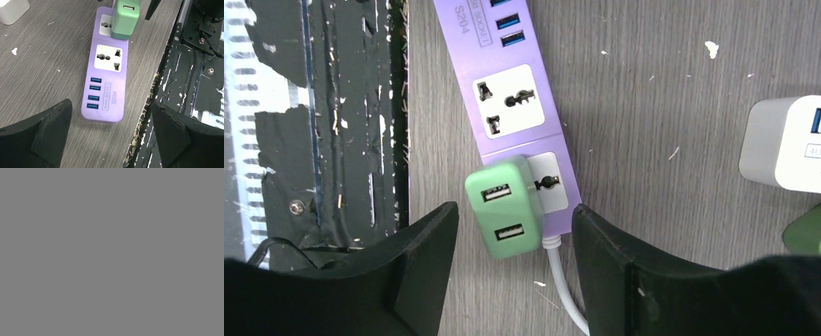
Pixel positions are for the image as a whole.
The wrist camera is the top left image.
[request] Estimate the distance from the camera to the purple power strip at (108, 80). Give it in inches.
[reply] 7.1 inches
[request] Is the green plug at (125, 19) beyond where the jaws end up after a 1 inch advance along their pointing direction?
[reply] yes
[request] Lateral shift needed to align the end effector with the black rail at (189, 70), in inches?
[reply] 5.0 inches right
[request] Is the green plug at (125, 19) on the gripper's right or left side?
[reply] right
